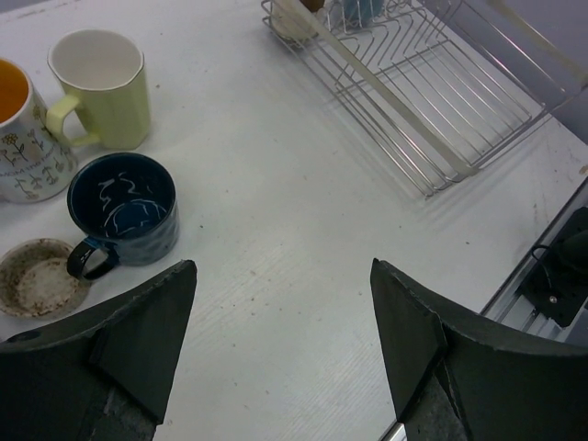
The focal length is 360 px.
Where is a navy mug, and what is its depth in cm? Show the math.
Pixel: (121, 197)
Endpoints: (123, 152), (123, 264)
Apparent size = 264 - 152 = 112 px
Actual size ≈ 10.7 cm
Distance from the camera = focal length * actual size / apparent size = 360 * 10.7 / 112 = 34.4 cm
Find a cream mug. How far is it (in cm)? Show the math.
Pixel: (96, 64)
Endpoints: (98, 141), (100, 29)
Apparent size = sqrt((100 - 98)^2 + (141 - 29)^2) = 112 px
Actual size ≈ 11.0 cm
Distance from the camera = focal length * actual size / apparent size = 360 * 11.0 / 112 = 35.4 cm
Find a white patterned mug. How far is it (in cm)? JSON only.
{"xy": [38, 165], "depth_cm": 33.6}
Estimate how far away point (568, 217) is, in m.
0.53
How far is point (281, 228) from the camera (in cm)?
42.7
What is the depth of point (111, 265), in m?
0.35
